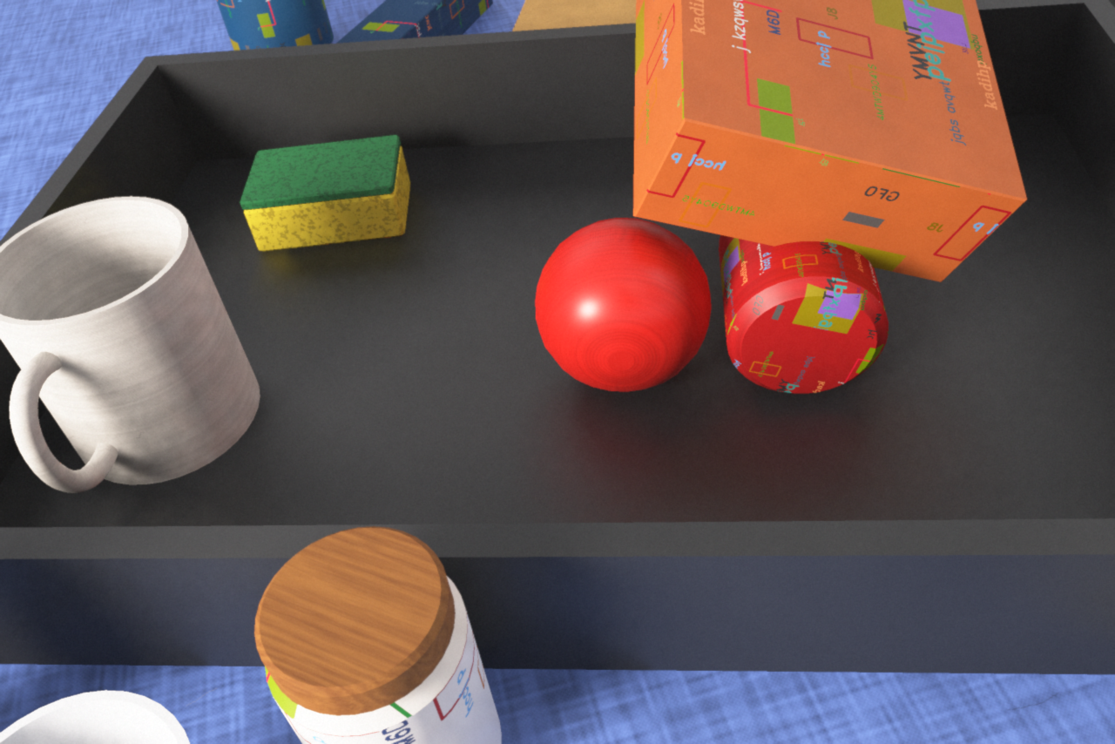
I'd like the distance from the camera to the mug at <127, 356>. In cm, please. Digits only.
Answer:
41.6
Give me the range from the camera to the sponge at <327, 193>. In cm, please. Digits only.
Answer:
56.7
The jar at <800, 313> — depth, in cm? Digits only.
Answer:
42.3
Identify whichever of the spot at <854, 650> and the spot at <415, 321> lies farther from the camera.
Answer:
spot at <415, 321>
The sponge at <327, 193> from the spot at <124, 558>, distance, in cm? Digits only.
Answer:
28.2
Which object has the greater depth, the spot at <66, 198> or the spot at <928, 273>?
Answer:
spot at <66, 198>
Compute the depth of the spot at <368, 502> in camera coordinates. In cm, please. Digits only.
Answer:
44.4
How far does the camera sit from the spot at <124, 558>, in cm? Digits only.
Answer:
34.3
